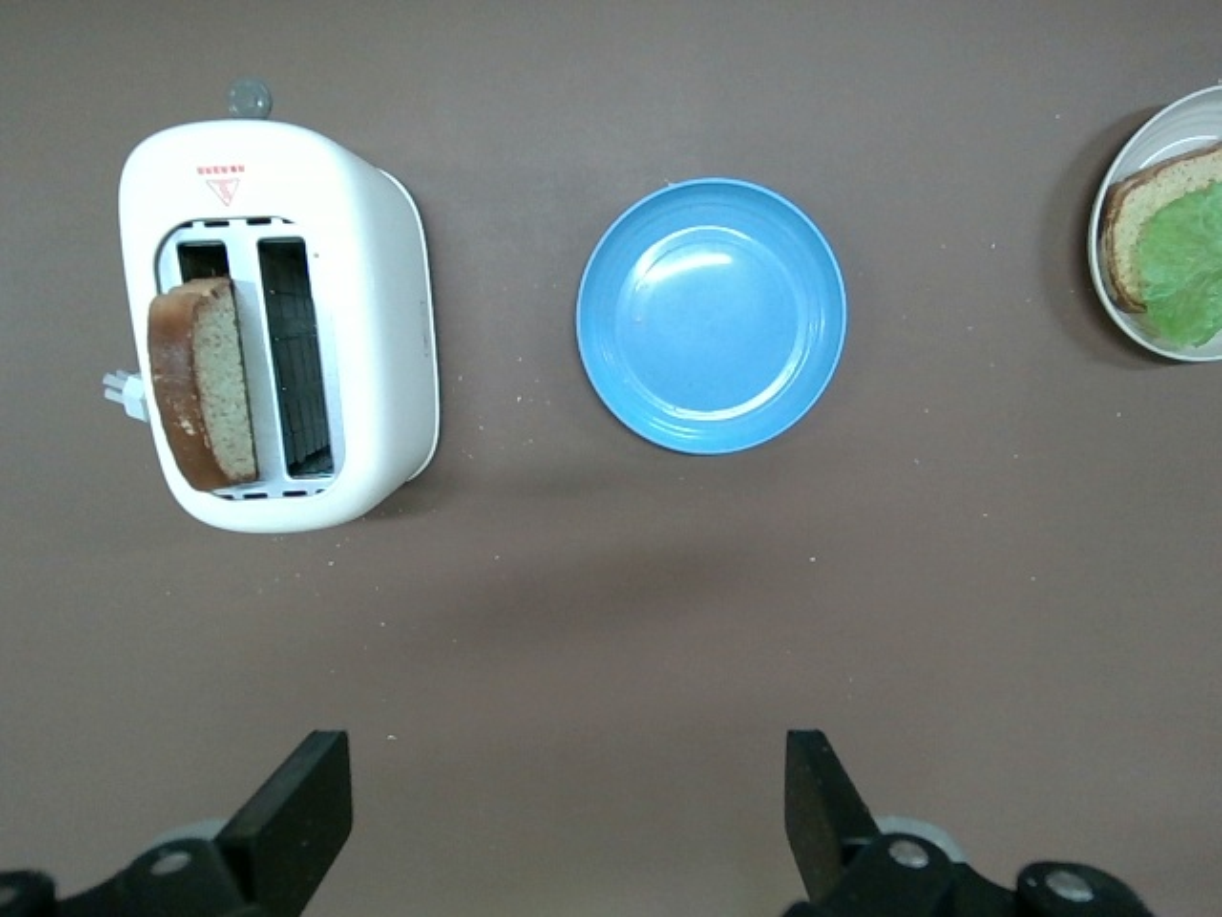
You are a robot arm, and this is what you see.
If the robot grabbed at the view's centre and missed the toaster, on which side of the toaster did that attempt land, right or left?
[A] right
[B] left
A

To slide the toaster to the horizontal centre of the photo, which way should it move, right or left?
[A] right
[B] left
A

